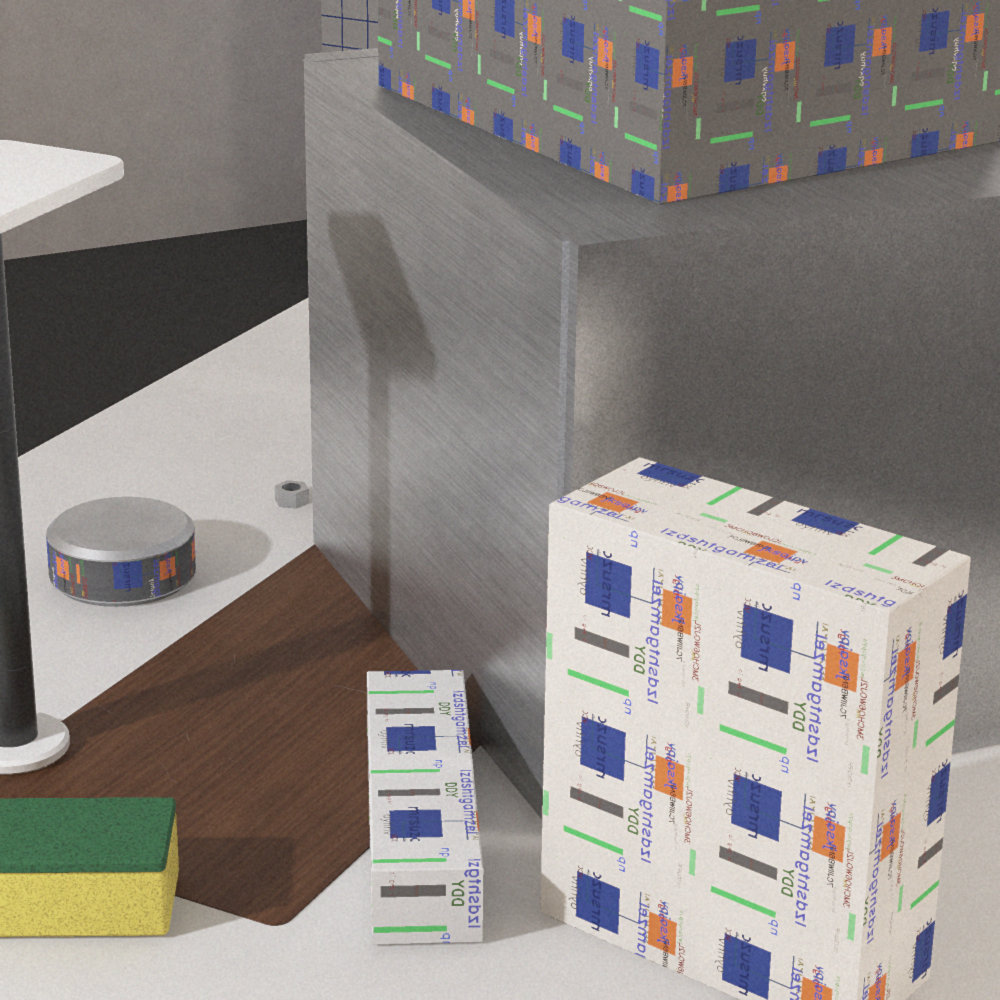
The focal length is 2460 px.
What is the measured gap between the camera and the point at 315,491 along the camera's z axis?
1.466 m

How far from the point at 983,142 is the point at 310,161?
383 millimetres

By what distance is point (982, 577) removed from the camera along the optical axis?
122.1cm

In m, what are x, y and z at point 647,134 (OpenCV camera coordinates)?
(0.067, -0.166, 1.115)

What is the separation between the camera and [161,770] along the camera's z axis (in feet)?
4.044

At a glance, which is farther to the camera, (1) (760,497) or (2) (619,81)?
(2) (619,81)

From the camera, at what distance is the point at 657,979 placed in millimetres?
1074

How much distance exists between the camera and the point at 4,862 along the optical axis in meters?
1.079

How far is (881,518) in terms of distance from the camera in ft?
3.878

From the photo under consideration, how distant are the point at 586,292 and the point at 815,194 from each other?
0.448 feet

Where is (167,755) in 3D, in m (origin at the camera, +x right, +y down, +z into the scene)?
(-0.168, 0.129, 1.246)

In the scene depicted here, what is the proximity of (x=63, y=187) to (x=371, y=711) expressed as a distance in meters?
0.294

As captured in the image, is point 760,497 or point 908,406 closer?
point 760,497

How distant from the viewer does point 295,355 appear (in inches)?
70.25

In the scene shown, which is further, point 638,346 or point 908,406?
point 908,406

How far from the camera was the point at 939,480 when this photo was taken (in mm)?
1187

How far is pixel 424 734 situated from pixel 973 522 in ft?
0.944
